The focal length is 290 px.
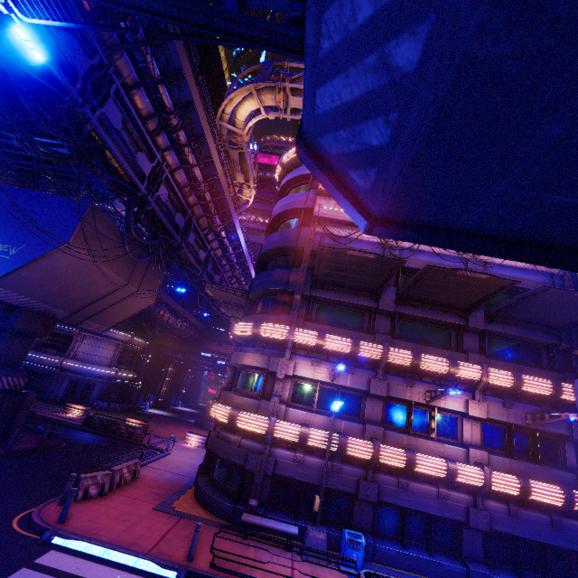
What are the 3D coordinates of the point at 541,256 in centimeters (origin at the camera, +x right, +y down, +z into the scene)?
(191, -24, 218)

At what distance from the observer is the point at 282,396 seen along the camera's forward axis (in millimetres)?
15586

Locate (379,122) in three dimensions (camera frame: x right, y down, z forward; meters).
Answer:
(0.54, -0.99, 1.71)

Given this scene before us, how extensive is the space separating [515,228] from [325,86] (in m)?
1.66

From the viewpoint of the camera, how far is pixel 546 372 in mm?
15414

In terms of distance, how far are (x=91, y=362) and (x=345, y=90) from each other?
4145 centimetres

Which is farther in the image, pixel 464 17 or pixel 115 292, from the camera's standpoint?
pixel 115 292

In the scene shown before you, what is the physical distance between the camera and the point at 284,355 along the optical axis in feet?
52.3

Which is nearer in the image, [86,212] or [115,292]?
[86,212]

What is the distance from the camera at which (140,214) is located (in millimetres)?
16312

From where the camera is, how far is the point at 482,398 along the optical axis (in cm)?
1498

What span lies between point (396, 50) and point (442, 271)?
13.6 m

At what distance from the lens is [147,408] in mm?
42500

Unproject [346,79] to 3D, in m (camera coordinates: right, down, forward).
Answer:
(0.35, -1.28, 1.77)

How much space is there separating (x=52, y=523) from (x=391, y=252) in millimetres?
19370

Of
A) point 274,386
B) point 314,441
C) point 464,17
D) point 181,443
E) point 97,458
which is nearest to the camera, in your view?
point 464,17

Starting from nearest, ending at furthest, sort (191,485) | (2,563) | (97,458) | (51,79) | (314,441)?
1. (2,563)
2. (51,79)
3. (314,441)
4. (191,485)
5. (97,458)

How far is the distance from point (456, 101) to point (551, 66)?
0.33 meters

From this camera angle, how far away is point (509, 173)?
165 centimetres

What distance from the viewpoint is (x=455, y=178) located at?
5.76 feet

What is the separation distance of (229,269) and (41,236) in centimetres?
1777

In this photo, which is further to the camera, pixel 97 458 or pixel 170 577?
pixel 97 458

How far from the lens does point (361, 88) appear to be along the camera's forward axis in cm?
170
